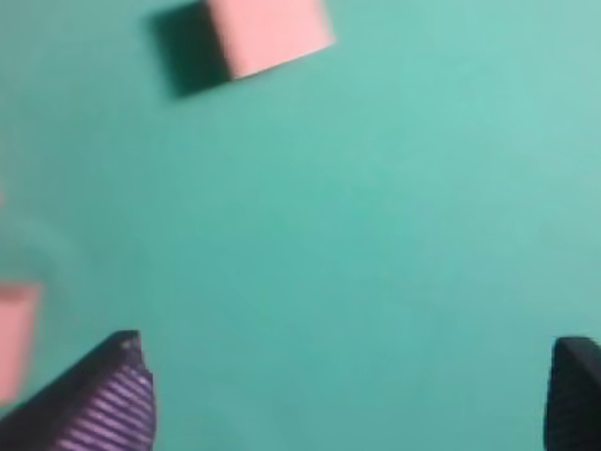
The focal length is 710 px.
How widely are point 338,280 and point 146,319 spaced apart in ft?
0.235

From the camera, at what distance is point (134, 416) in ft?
0.368

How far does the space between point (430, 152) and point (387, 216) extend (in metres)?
0.030

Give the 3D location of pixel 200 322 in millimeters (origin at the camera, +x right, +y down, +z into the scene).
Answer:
(-36, 35, 268)

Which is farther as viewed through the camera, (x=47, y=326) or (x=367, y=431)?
(x=367, y=431)

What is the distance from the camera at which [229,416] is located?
0.906 ft

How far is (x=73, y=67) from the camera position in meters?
0.244

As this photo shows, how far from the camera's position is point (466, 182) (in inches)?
11.15

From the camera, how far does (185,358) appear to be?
0.881 feet

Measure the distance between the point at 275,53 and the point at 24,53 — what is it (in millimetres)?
82

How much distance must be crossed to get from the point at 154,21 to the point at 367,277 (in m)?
0.123

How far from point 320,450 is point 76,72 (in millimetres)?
168

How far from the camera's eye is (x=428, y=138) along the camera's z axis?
276 mm

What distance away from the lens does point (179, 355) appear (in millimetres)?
268

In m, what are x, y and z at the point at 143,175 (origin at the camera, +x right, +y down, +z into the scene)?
(-0.055, -0.018, 0.254)

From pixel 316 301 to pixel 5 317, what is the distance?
0.107 meters

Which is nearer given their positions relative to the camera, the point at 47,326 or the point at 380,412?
the point at 47,326

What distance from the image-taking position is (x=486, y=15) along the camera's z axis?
0.897ft

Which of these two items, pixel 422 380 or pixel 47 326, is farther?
pixel 422 380

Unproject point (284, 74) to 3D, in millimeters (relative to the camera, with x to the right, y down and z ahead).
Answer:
(-6, -55, 260)

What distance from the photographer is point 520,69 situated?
0.920 feet
